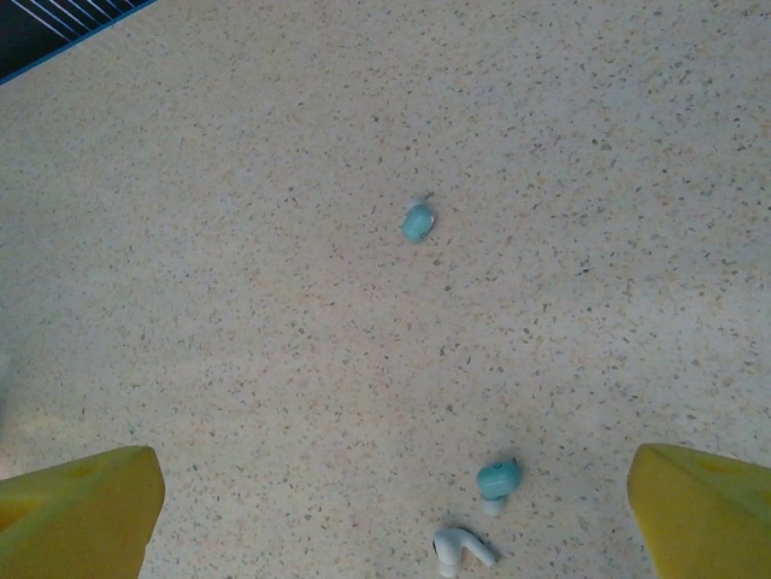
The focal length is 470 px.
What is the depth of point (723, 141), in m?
0.23
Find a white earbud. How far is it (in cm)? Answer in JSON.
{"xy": [459, 549], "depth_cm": 23.4}
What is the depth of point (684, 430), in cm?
21.1
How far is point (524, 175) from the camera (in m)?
0.27
